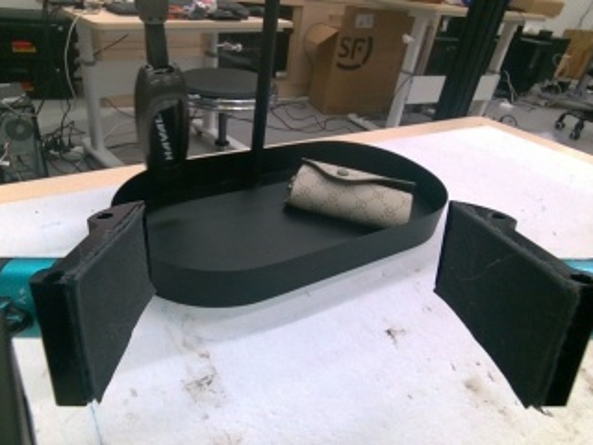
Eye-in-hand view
the pouch at x=349, y=190 camera range = 35.0cm
lens-to-surface at x=367, y=405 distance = 21.0cm
the surface at x=567, y=182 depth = 55.3cm
lens-to-surface at x=566, y=160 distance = 63.8cm
depth at the surface at x=295, y=353 = 23.0cm
the surface at x=80, y=102 distance from lens = 227.9cm
Distance (the pouch at x=349, y=190, the surface at x=80, y=102) = 244.7cm
point-to-point distance the surface at x=295, y=353–the surface at x=293, y=195 = 16.2cm
